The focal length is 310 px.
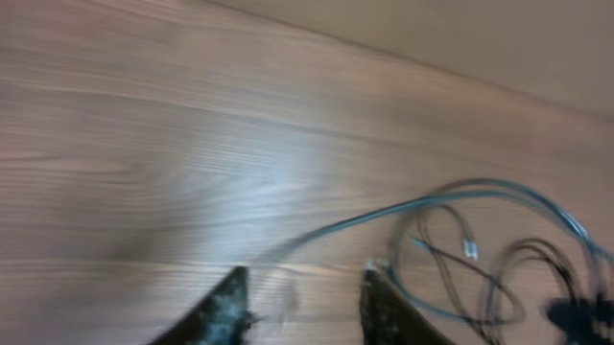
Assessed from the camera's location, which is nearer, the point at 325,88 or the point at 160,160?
the point at 160,160

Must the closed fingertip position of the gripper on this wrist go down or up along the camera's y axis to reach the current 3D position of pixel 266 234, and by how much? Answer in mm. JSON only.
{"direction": "down", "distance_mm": 55}

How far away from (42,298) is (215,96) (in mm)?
321

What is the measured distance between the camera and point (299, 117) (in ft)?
1.612

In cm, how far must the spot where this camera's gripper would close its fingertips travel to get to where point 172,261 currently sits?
36.6

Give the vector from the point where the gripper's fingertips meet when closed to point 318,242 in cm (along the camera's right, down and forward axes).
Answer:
(1.6, 7.4, 38.4)

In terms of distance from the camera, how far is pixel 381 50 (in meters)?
0.557

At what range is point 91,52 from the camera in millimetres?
399

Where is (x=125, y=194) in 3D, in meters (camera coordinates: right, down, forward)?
(-0.233, 0.027, 0.394)

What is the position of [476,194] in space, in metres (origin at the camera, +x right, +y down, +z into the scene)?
(0.329, 0.041, 0.605)

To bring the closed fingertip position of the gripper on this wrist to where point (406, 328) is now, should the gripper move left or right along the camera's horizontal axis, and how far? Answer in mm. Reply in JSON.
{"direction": "right", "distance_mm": 20}

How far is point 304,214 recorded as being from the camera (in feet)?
1.564

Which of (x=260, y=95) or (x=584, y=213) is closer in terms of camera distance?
(x=260, y=95)

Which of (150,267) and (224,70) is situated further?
(224,70)

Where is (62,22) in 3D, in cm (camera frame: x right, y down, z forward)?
(-31.1, -19.1, 39.1)

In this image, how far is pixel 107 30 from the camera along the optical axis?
0.409m

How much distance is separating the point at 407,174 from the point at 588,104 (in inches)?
20.55

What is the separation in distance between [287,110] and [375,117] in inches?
6.29

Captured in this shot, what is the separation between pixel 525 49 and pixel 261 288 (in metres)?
0.577

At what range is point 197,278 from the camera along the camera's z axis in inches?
16.28

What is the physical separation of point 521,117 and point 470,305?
1.369 feet

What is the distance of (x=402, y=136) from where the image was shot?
0.557 metres

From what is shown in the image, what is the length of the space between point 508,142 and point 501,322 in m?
0.362

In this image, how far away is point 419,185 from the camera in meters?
0.559

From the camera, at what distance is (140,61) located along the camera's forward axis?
1.373 feet

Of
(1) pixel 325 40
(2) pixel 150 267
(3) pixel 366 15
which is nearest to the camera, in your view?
(2) pixel 150 267

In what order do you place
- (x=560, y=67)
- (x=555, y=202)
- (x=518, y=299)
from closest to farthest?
1. (x=560, y=67)
2. (x=518, y=299)
3. (x=555, y=202)
